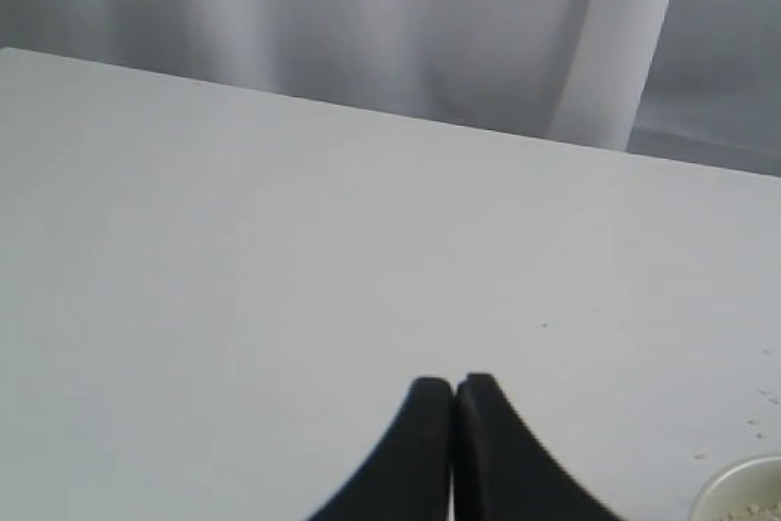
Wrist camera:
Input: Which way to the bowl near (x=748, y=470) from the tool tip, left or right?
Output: right
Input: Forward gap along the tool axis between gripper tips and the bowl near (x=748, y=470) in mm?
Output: 146
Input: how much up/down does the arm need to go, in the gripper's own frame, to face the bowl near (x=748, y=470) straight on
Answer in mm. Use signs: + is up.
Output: -109
